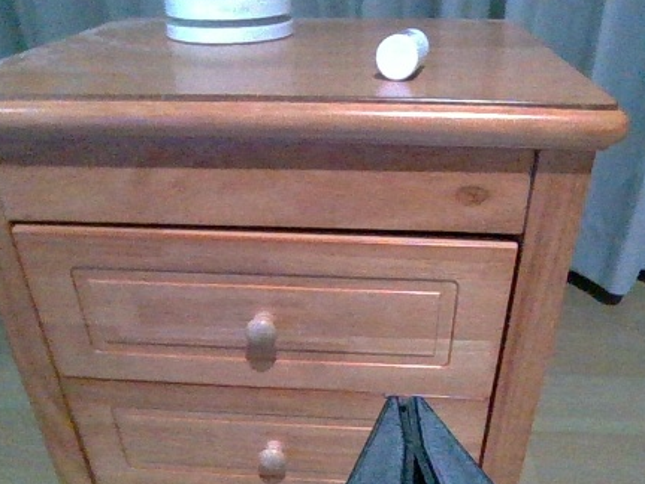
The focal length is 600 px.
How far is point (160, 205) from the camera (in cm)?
41.9
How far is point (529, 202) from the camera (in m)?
0.405
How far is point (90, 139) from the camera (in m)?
0.397
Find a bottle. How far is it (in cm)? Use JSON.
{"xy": [402, 54], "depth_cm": 40.7}
